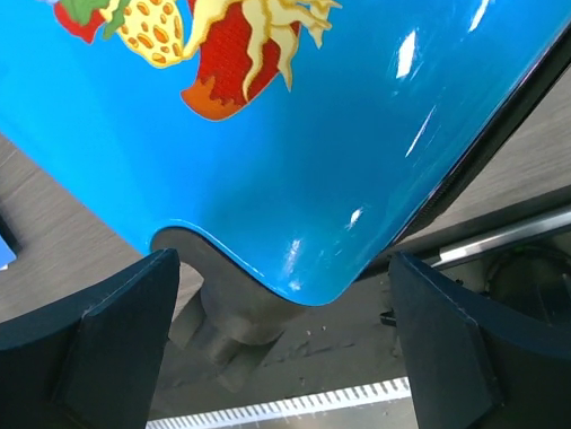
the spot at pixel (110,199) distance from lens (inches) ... 7.2
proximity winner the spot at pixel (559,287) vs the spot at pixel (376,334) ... spot at pixel (559,287)
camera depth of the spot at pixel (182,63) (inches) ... 5.6
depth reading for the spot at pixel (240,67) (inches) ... 5.3
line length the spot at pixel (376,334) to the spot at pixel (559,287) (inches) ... 8.3
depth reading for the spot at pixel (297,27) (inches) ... 4.8
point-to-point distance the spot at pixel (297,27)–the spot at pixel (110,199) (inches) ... 4.2
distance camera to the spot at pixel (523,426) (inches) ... 2.6
